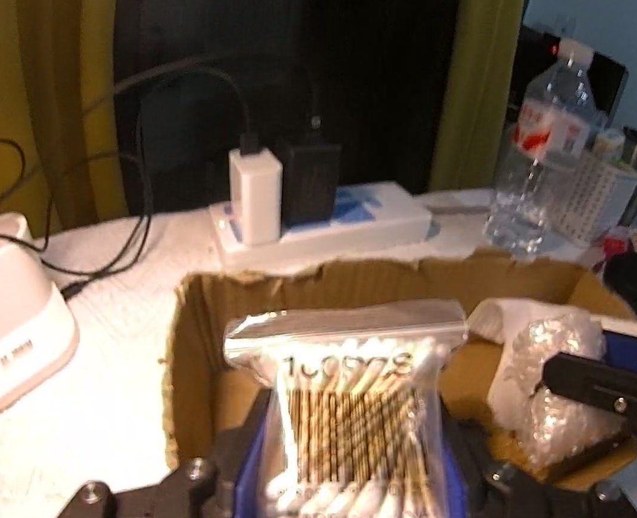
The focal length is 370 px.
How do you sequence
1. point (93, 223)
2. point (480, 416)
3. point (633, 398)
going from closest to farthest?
1. point (633, 398)
2. point (480, 416)
3. point (93, 223)

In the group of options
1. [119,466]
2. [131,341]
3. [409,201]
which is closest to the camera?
[119,466]

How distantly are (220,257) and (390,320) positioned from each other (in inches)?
7.44

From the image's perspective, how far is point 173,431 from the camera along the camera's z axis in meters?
0.103

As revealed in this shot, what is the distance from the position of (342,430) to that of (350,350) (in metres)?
0.023

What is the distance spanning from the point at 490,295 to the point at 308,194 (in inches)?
5.67

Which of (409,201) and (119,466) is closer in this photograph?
(119,466)

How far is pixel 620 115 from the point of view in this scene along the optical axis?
133.0cm

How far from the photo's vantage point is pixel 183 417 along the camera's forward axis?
0.392 feet

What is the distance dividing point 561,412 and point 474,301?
93mm

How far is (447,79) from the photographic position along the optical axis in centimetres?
80.1

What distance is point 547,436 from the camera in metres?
0.122

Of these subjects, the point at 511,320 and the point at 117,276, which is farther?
the point at 117,276

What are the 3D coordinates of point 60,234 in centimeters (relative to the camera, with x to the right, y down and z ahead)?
(-23.2, -3.0, 27.3)

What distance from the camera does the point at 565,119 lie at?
9.66 inches

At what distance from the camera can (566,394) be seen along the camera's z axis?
116 mm

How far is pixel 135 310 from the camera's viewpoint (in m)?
0.229

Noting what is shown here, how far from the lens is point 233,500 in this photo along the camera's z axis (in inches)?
2.56

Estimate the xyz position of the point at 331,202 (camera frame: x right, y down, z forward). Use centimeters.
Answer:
(1.0, -4.3, 28.0)

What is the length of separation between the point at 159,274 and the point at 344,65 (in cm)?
64.7

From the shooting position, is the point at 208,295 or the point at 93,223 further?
the point at 93,223

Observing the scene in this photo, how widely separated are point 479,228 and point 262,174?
25.0cm

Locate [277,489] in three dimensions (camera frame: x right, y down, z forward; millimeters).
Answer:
(-12, 59, 81)
